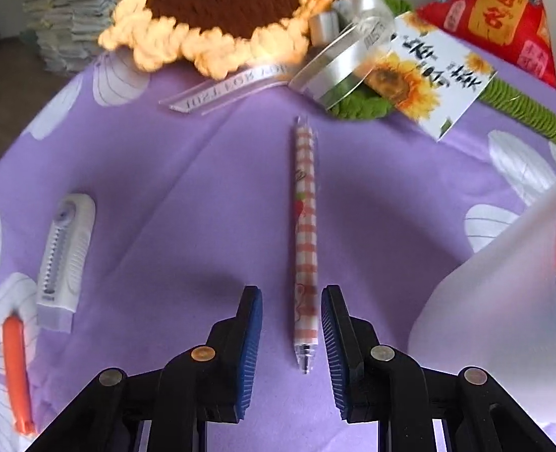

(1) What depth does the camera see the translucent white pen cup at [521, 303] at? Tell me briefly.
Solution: Approximately 5.3 cm.
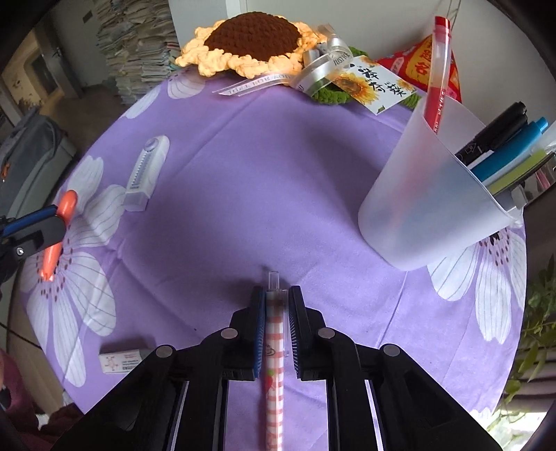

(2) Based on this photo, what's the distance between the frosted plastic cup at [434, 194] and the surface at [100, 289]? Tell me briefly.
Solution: Looks like 22.1 cm.
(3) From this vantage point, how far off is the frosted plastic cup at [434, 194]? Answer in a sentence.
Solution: Its depth is about 6.8 cm.
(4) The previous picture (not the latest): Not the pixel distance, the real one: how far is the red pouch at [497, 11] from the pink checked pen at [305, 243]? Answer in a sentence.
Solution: It's about 36.0 cm.
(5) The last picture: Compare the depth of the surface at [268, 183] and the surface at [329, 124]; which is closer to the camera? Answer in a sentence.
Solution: I'd say the surface at [268, 183].
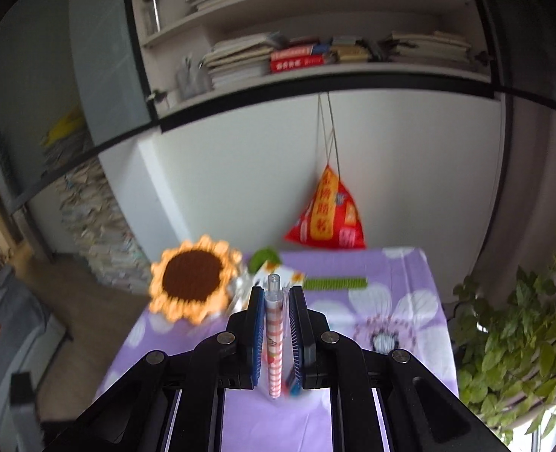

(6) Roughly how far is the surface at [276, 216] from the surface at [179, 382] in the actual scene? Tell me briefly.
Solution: roughly 64.5 cm
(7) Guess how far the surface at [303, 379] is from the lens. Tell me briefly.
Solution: Somewhere near 6.7 cm.
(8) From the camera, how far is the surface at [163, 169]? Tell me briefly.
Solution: Estimated at 67.2 cm.
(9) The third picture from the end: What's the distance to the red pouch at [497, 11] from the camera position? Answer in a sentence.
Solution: I'd say 22.8 cm.
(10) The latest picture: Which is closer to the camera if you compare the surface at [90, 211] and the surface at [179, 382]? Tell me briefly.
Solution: Going with the surface at [179, 382].
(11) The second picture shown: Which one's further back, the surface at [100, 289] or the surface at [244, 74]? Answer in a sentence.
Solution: It's the surface at [244, 74].
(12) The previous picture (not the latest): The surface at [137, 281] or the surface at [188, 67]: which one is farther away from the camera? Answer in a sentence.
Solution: The surface at [188, 67], it's more distant.
